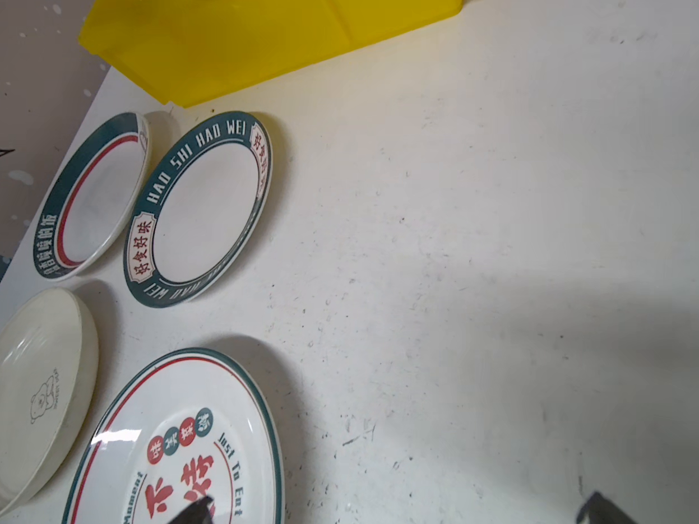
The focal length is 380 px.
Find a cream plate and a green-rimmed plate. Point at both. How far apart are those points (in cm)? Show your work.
Cream plate: at (31, 391), depth ≈ 37.9 cm
Green-rimmed plate: at (199, 204), depth ≈ 35.1 cm
Difference across the image ≈ 25.0 cm
Depth difference = 37.9 - 35.1 = 2.8 cm
Distance = √(difference across the image² + depth difference²) = √(25.0² + 2.8²) = 25.2 cm
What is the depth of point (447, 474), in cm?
19.1
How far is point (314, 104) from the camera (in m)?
0.329
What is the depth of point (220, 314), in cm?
30.1
